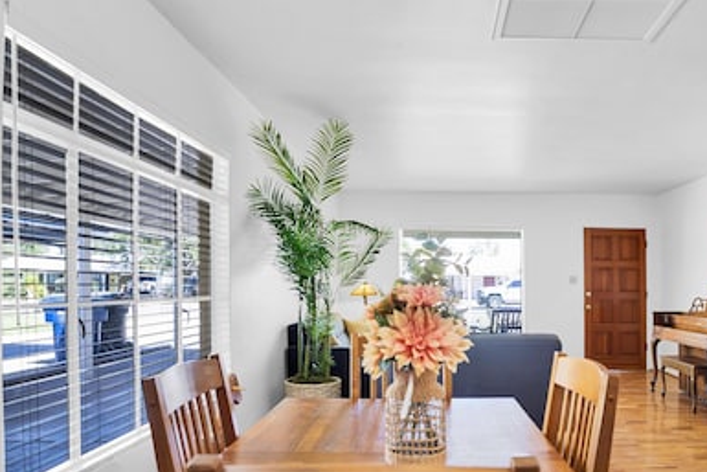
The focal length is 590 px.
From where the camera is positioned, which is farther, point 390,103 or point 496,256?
point 496,256

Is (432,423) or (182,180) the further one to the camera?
(182,180)

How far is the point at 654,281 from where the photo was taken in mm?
7924

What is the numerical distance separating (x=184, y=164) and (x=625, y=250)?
6.68 meters

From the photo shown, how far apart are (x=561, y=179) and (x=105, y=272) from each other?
585cm

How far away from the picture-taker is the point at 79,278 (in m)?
2.12

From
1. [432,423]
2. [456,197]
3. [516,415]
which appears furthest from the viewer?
[456,197]

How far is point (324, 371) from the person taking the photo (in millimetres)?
4301

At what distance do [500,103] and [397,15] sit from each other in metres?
1.56

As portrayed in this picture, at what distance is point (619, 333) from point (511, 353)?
4.76 m

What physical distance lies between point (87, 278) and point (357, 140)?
328 cm

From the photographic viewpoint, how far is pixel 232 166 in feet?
12.6

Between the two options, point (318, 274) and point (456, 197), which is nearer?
point (318, 274)

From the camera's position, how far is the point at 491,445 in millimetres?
1500

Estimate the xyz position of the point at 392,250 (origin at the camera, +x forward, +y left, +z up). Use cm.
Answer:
(813, -53, -22)

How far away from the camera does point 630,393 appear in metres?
5.91

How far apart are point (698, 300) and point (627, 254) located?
177 centimetres

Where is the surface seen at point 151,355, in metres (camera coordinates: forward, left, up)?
(2.72, 0.94, -0.56)

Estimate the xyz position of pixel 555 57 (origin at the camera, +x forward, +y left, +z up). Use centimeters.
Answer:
(328, -108, 94)

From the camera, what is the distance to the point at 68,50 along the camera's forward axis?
2046 millimetres

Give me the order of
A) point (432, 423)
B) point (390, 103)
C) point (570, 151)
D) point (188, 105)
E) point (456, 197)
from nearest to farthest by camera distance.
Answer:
1. point (432, 423)
2. point (188, 105)
3. point (390, 103)
4. point (570, 151)
5. point (456, 197)

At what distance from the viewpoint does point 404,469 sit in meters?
0.61

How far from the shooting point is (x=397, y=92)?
12.6ft
